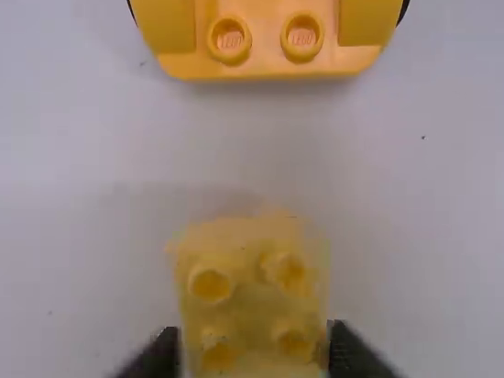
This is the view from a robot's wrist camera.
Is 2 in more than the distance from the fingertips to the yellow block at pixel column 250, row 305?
yes
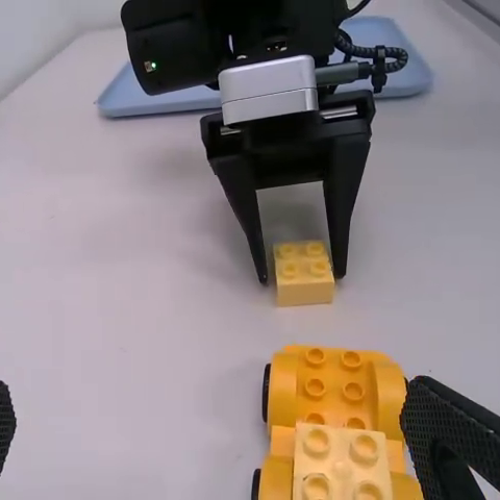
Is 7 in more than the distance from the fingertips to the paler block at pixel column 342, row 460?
yes
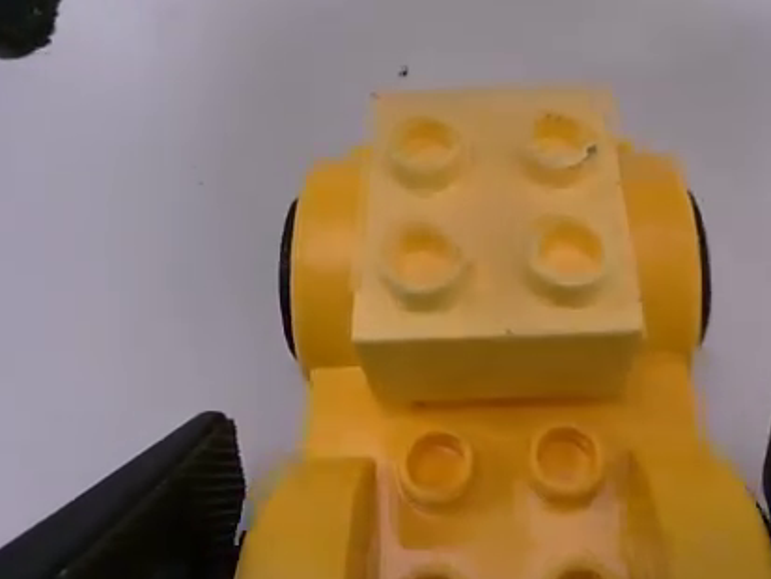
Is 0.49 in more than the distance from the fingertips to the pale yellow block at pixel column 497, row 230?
no
